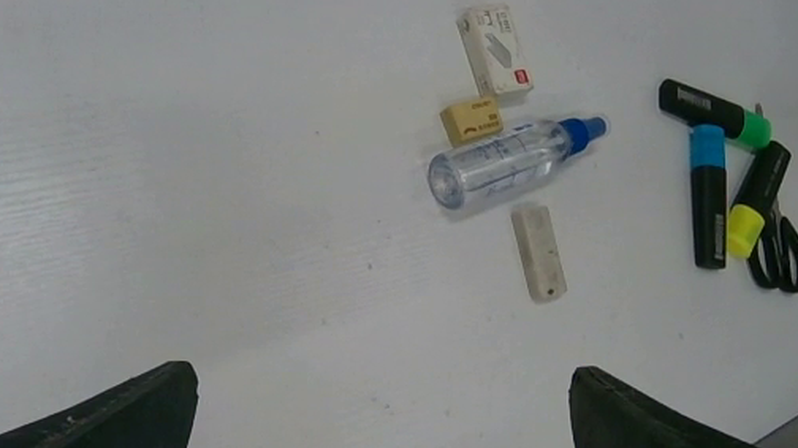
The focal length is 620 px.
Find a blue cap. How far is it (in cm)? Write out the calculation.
Position in the image: (705, 138)
Opposite edges: (708, 125), (708, 165)
Apparent size = 165 - 125 = 40 px
Physical size ≈ 3.0 cm
Depth = focal length * physical size / apparent size = 620 * 3.0 / 40 = 46.5 cm
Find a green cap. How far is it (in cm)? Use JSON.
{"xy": [754, 136], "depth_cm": 47.2}
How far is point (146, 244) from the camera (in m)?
0.277
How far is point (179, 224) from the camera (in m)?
0.285
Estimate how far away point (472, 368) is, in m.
0.344
